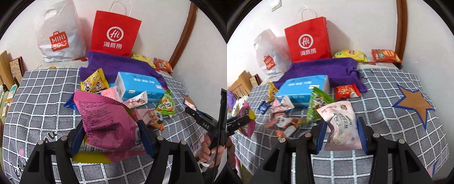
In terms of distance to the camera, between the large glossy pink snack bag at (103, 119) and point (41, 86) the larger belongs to point (41, 86).
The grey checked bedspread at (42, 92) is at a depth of 21.1 centimeters.
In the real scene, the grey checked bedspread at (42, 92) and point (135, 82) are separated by 29.0 centimeters, point to point.
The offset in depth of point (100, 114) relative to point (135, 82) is -14.3 centimeters.
